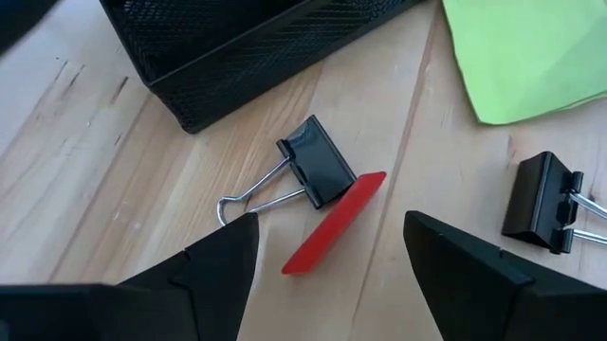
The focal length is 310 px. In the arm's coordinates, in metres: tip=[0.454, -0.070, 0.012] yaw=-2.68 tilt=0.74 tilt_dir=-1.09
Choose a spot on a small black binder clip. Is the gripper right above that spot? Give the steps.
Small black binder clip: pixel (546, 198)
Going straight down, the gripper lands at: (334, 226)
Gap right in the picture ~ 0.080 m
Gap up in the picture ~ 0.010 m
Picture right, in the arm's axes = (cos(yaw), sin(yaw)) = (cos(-2.68), sin(-2.68)) = (-0.895, -0.445)
Picture up, in the arm's axes = (-sin(yaw), cos(yaw)) = (0.445, -0.895)
Move = gap right * picture right + gap up * picture up = 0.080 * (-0.895, -0.445) + 0.010 * (0.445, -0.895) = (-0.067, -0.045) m
New position = tip + move = (0.454, -0.070) + (-0.067, -0.045) = (0.387, -0.115) m
Length of the move = sqrt((-0.067)**2 + (-0.045)**2) = 0.081 m
Lined up (within 0.02 m)? 0.081 >= 0.02, so no
